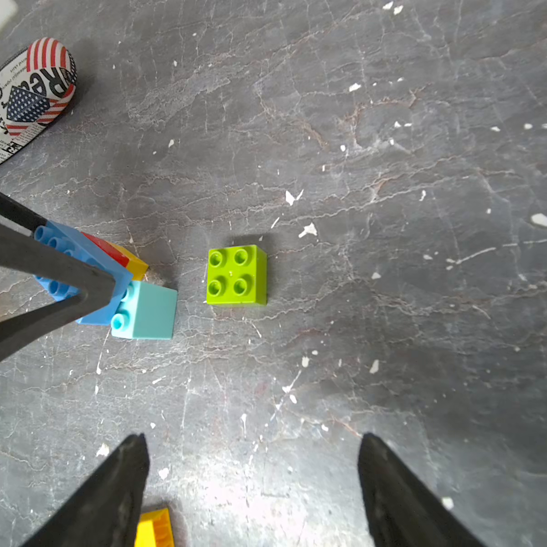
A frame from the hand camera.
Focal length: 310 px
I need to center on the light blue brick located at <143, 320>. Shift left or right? It's left for the light blue brick located at <143, 320>.
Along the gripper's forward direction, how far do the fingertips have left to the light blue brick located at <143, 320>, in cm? The light blue brick located at <143, 320> is 9.0 cm ahead.
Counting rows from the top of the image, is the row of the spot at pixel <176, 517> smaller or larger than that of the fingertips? The row number is larger for the spot at pixel <176, 517>.
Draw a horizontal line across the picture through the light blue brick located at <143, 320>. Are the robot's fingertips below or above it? In the picture, the robot's fingertips are below the light blue brick located at <143, 320>.
